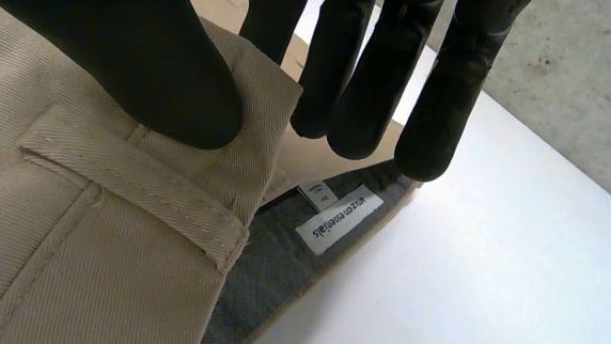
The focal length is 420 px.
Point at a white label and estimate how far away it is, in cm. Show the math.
Pixel: (335, 220)
Edges: (331, 206), (350, 230)
Size in pixels = √((350 - 331)² + (230 - 206)²) = 31 px
Real size ≈ 1.6 cm
Depth = focal length × real size / size in pixels = 420 × 1.6 / 31 = 21.7 cm
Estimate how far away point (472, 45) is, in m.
0.114
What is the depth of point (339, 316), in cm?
18.4
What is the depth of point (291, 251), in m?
0.194
